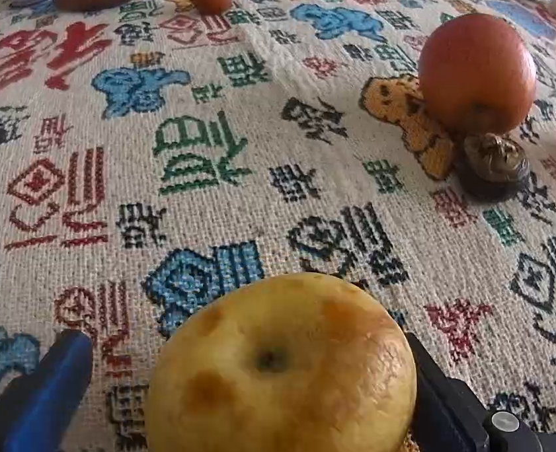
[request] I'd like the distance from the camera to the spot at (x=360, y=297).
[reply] Close to 9.4 cm.
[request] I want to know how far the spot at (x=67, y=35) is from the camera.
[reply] About 26.8 cm from the camera.
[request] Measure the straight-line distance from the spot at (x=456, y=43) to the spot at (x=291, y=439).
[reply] Straight line: 18.7 cm.
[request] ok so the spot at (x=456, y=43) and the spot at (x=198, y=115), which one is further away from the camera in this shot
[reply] The spot at (x=198, y=115) is further away.
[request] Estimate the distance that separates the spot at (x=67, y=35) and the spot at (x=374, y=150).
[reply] Around 25.1 cm, point to point.
